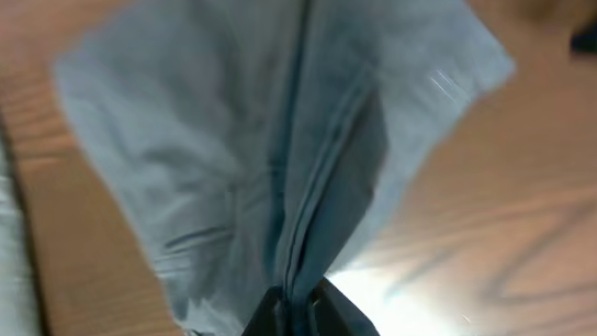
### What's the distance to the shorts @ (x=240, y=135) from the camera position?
Close to 29.5 centimeters.

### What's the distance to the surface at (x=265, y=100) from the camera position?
Close to 29.3 centimeters.

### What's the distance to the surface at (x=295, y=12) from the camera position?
Close to 28.8 centimeters.

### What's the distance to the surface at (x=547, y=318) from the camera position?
Close to 27.1 centimeters.

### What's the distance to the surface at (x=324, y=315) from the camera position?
Close to 7.3 centimeters.

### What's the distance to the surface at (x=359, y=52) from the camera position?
Close to 28.3 centimeters.

